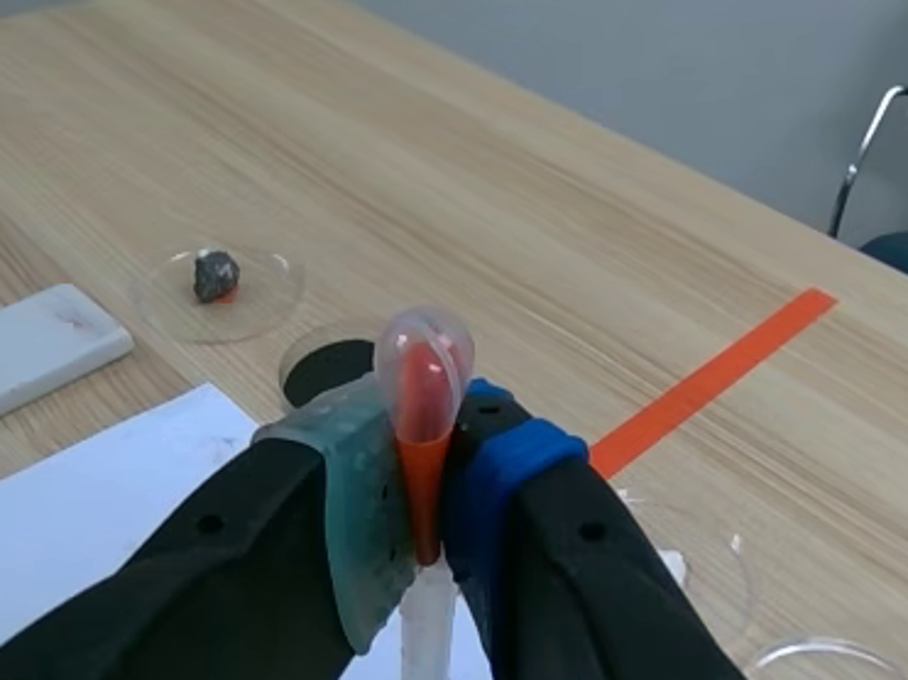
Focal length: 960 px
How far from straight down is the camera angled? 51 degrees.
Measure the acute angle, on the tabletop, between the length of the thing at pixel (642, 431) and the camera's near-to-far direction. 45 degrees.
